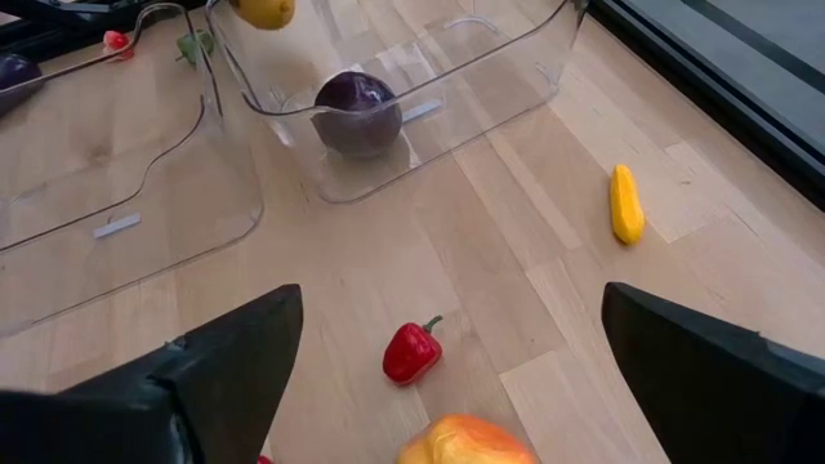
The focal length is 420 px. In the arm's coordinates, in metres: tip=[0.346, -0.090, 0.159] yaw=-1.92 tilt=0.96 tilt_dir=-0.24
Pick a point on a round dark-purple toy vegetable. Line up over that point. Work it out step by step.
Round dark-purple toy vegetable: at (359, 134)
Going straight down, the gripper lands at: (470, 419)
Error right in the picture ~ -0.061 m
Error up in the picture ~ 0.175 m
Picture right, in the arm's axes = (cos(yaw), sin(yaw)) = (cos(-1.92), sin(-1.92)) = (-0.342, -0.940)
Picture up, in the arm's axes = (-sin(yaw), cos(yaw)) = (0.940, -0.342)
Move = error right * picture right + error up * picture up = -0.061 * (-0.342, -0.940) + 0.175 * (0.940, -0.342) = (0.185, -0.003) m
New position = tip + move = (0.346, -0.090) + (0.185, -0.003) = (0.531, -0.093) m
Distance to move = sqrt(0.185**2 + (-0.003)**2) = 0.185 m
Lined up before moving (within 0.02 m)? 0.185 >= 0.02, so no
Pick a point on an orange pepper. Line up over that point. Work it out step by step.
Orange pepper: at (462, 440)
Going straight down, the gripper lands at: (470, 419)
Error right in the picture ~ -0.004 m
Error up in the picture ~ -0.018 m
Picture right, in the arm's axes = (cos(yaw), sin(yaw)) = (cos(-1.92), sin(-1.92)) = (-0.342, -0.940)
Picture up, in the arm's axes = (-sin(yaw), cos(yaw)) = (0.940, -0.342)
Move = error right * picture right + error up * picture up = -0.004 * (-0.342, -0.940) + (-0.018) * (0.940, -0.342) = (-0.016, 0.010) m
New position = tip + move = (0.346, -0.090) + (-0.016, 0.010) = (0.330, -0.080) m
Distance to move = sqrt((-0.016)**2 + 0.010**2) = 0.019 m
Lined up before moving (within 0.02 m)? 0.019 < 0.02, so yes
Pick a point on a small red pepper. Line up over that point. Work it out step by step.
Small red pepper: at (414, 349)
Going straight down, the gripper lands at: (470, 419)
Error right in the picture ~ -0.029 m
Error up in the picture ~ 0.034 m
Picture right, in the arm's axes = (cos(yaw), sin(yaw)) = (cos(-1.92), sin(-1.92)) = (-0.342, -0.940)
Picture up, in the arm's axes = (-sin(yaw), cos(yaw)) = (0.940, -0.342)
Move = error right * picture right + error up * picture up = -0.029 * (-0.342, -0.940) + 0.034 * (0.940, -0.342) = (0.042, 0.016) m
New position = tip + move = (0.346, -0.090) + (0.042, 0.016) = (0.388, -0.074) m
Distance to move = sqrt(0.042**2 + 0.016**2) = 0.045 m
Lined up before moving (within 0.02 m)? 0.045 >= 0.02, so no
